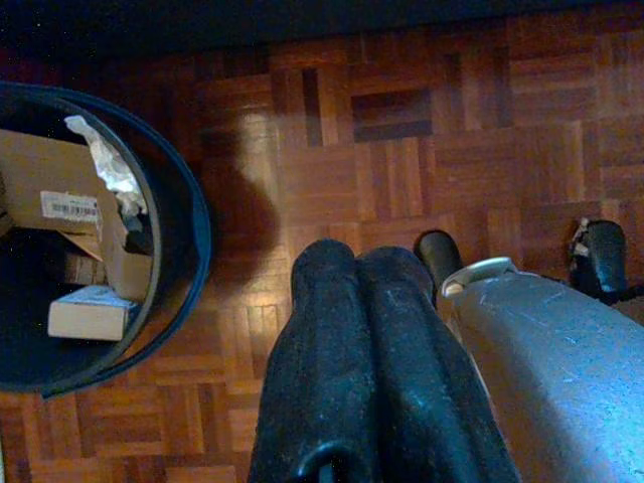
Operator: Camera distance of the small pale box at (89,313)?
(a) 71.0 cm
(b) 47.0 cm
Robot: b
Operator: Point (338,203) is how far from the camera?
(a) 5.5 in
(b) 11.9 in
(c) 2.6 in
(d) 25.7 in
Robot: d
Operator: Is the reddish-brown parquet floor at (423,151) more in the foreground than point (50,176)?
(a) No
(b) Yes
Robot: a
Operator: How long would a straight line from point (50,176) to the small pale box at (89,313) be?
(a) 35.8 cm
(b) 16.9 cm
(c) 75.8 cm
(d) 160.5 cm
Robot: b
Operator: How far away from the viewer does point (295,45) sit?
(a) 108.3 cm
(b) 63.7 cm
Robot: b
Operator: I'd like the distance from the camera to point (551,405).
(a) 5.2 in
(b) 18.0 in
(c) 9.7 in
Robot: a
